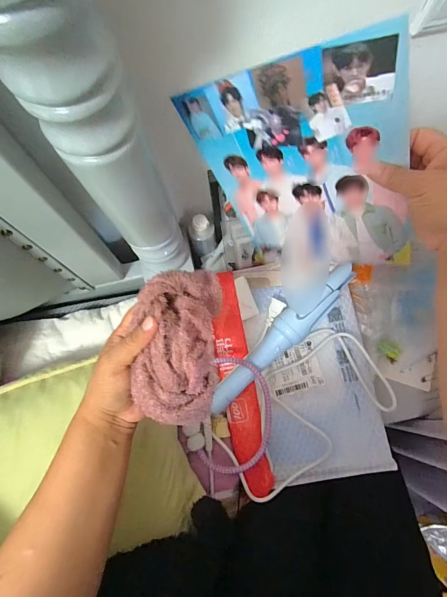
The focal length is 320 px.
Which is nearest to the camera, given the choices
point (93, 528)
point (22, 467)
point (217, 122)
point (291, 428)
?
point (93, 528)

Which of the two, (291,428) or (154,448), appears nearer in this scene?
(154,448)

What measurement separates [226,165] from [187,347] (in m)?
0.218

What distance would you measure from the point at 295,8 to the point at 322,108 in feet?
0.439

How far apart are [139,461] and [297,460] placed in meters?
0.239

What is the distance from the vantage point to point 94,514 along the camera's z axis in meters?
0.283

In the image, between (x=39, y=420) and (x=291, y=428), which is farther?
(x=291, y=428)

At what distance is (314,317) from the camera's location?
18.86 inches

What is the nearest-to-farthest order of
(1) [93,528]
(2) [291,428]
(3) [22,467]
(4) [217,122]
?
(1) [93,528] < (4) [217,122] < (3) [22,467] < (2) [291,428]

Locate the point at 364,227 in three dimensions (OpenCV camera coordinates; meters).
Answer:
(0.170, -0.086, 0.384)

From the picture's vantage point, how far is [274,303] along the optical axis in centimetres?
51.4

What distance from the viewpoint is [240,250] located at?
1.702 ft

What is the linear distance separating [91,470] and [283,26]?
1.561ft

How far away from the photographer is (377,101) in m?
0.261

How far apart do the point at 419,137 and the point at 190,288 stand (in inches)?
10.02

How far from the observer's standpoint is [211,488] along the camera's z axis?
19.17 inches

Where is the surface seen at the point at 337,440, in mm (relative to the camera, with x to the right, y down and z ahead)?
(171, 213, 481)

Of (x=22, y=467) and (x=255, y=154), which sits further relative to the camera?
(x=22, y=467)

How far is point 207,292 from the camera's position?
32.8 cm

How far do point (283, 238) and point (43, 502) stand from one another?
0.398 metres

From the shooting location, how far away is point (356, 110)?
272mm

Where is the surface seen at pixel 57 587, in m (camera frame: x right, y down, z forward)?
(-0.129, 0.226, 0.250)

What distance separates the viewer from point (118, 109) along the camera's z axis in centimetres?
23.9
